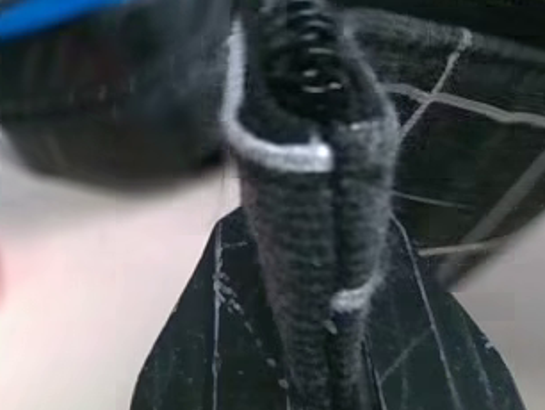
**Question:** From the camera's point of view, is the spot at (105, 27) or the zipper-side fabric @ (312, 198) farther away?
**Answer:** The spot at (105, 27)

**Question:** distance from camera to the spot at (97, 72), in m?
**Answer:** 0.404 m

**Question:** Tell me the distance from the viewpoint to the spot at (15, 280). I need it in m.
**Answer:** 0.367 m

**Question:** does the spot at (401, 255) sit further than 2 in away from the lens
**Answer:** Yes

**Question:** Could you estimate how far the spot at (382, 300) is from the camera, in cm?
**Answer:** 6.9 cm

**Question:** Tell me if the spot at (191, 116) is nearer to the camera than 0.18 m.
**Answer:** No

